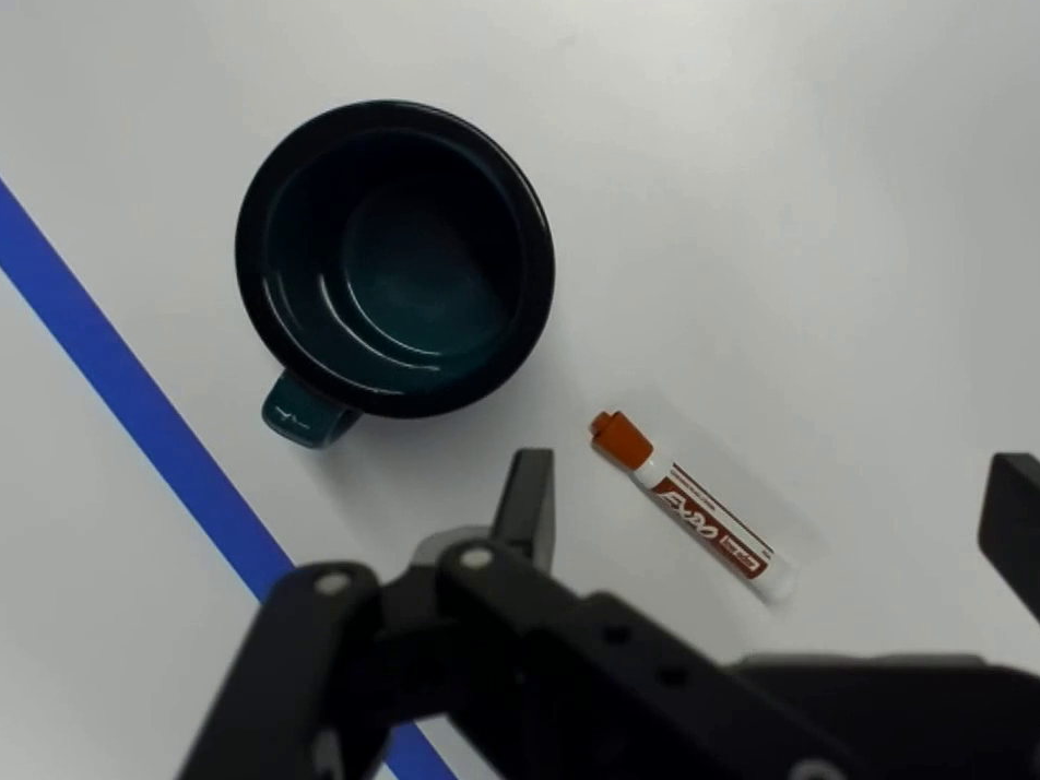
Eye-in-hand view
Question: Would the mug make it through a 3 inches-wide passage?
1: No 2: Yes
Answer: 1: No

